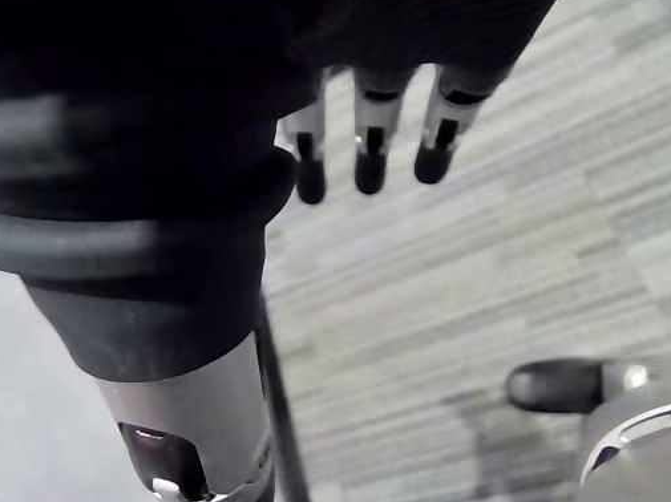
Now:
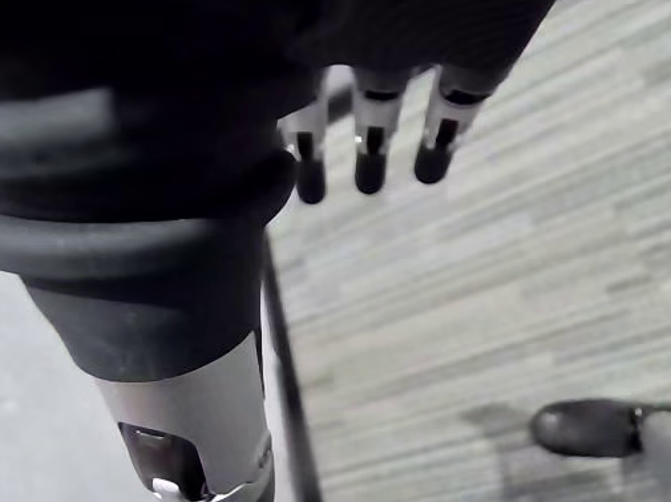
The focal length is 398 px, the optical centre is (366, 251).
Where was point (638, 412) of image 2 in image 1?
[603, 368]
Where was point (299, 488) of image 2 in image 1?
[280, 455]
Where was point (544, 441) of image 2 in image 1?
[516, 400]
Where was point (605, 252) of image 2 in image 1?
[576, 218]
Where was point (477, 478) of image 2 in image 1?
[453, 438]
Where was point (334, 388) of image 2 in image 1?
[313, 357]
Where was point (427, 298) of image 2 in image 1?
[404, 267]
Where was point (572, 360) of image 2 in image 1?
[543, 322]
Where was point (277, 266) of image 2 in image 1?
hidden
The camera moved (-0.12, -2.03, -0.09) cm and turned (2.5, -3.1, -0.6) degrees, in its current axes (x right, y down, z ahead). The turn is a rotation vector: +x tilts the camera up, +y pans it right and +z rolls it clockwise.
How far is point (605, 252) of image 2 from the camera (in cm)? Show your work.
In image 1: (576, 218)
Lens distortion: small
With the camera's turn undone = (576, 218) rotated by (-2.5, 3.1, 0.6) degrees = (604, 237)
Disparity in y = 237 − 252 = -15 px
Pixels from centre = 237 − 251 = -14 px
Depth = (focal length × move down − pixels from centre × move ahead) / disparity = (398 × (-2.03) − (-14) × (-0.09)) / (-15) = (-807.94 − 1.26) / (-15) = -809.2 / (-15) = 53.9 cm
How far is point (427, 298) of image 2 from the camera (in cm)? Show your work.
In image 1: (404, 267)
Lens distortion: small
With the camera's turn undone = (404, 267) rotated by (-2.5, 3.1, 0.6) degrees = (426, 285)
Disparity in y = 285 − 298 = -13 px
Pixels from centre = 285 − 251 = 34 px
Depth = (focal length × move down − pixels from centre × move ahead) / disparity = (398 × (-2.03) − 34 × (-0.09)) / (-13) = (-807.94 − (-3.06)) / (-13) = -804.88 / (-13) = 61.9 cm
